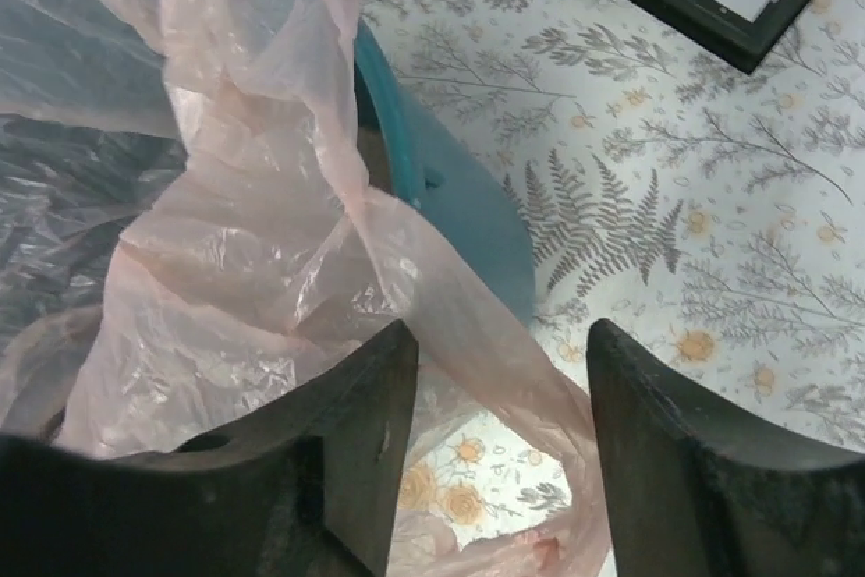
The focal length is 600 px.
Question: In a 1x2 grid whose cells are indexed by decreasing x, which cell contains the bag at x=275, y=259, column 0 or column 1?
Answer: column 1

Question: To slip past the bag at x=275, y=259 without contact, should the gripper travel along the right or left part of the frame?
Answer: right

